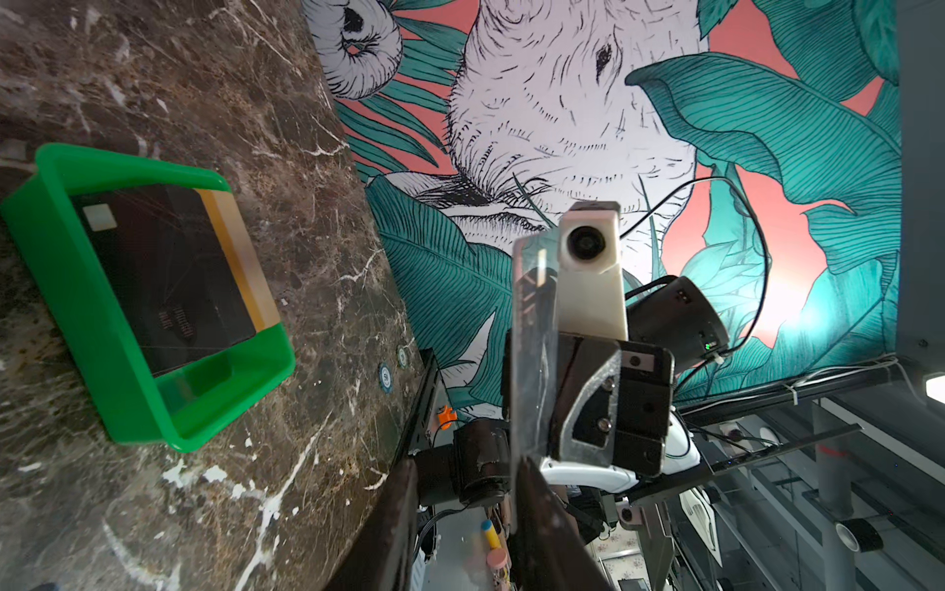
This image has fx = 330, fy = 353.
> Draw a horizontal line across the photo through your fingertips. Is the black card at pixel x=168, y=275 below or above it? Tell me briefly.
The black card at pixel x=168, y=275 appears above the fingertips in the photo.
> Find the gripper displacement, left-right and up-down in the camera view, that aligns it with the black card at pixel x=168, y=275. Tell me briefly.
Correction is 5.8 in left and 0.6 in up.
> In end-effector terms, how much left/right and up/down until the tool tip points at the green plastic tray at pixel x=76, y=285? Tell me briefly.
The move is 6.2 in left and 1.0 in up.
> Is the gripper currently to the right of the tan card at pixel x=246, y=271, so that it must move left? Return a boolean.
true
